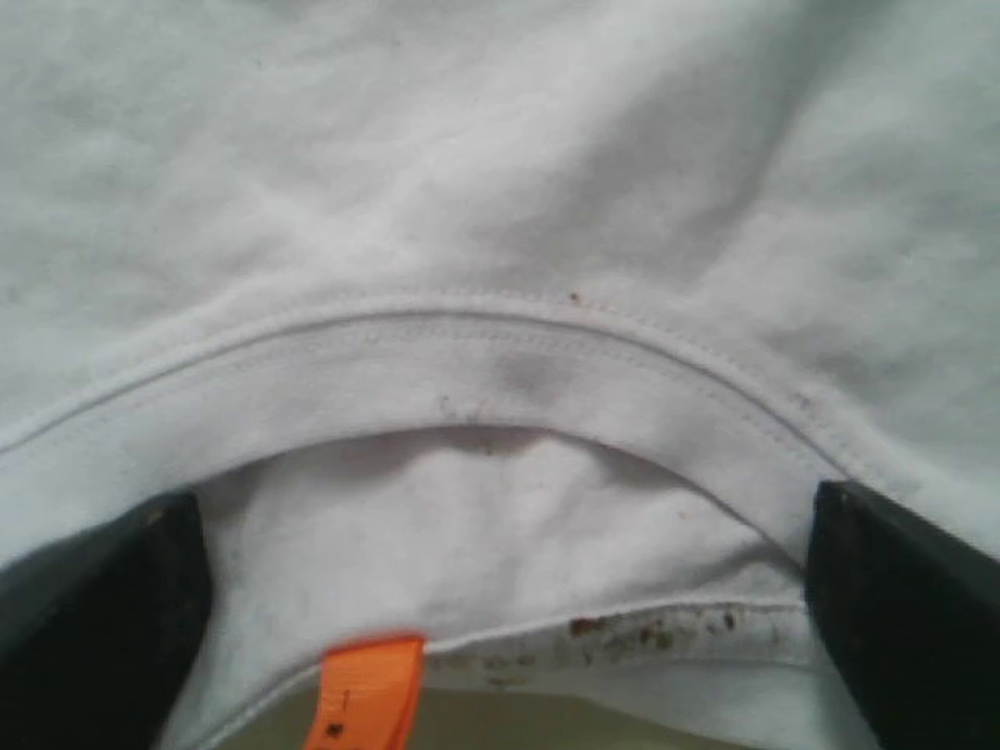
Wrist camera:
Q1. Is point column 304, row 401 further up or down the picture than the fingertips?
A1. In the picture, point column 304, row 401 appears further up.

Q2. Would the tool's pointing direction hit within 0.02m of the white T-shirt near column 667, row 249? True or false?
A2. False.

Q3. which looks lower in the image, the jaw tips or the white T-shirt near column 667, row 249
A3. The jaw tips are lower in the image.

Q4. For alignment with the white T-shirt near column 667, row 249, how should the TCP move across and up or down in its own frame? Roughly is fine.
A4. Aligning the claw with the white T-shirt near column 667, row 249 in the end effector's frame takes 0.03m right and 0.04m up.

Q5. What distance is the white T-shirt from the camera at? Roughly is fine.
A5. In camera coordinates, the white T-shirt has a depth of 0.13m.

